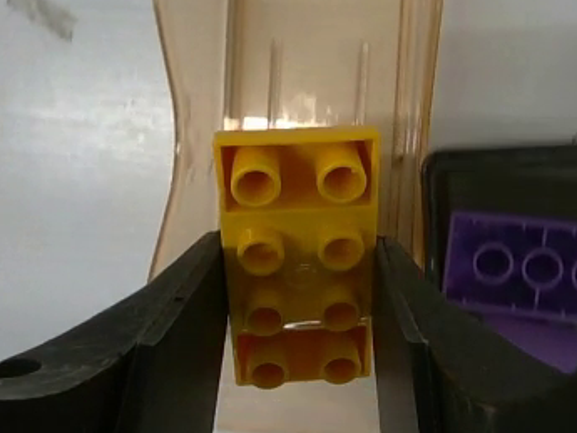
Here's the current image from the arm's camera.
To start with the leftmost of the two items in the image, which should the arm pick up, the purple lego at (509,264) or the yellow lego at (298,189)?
The yellow lego

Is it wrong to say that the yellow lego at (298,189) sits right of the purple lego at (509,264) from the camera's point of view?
Yes

